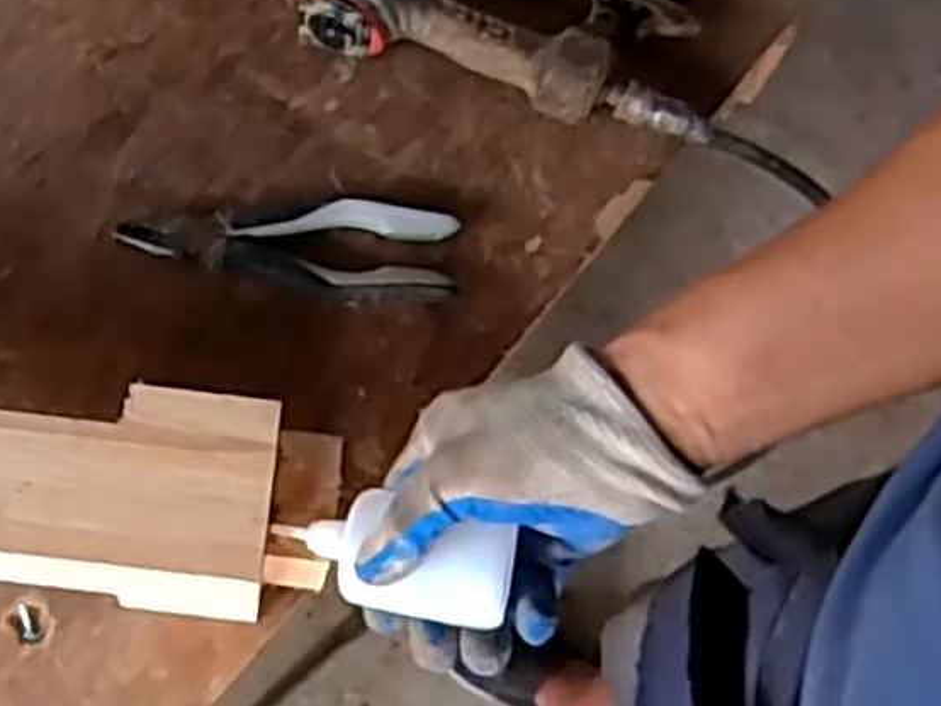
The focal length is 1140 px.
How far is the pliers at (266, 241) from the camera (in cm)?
67.4
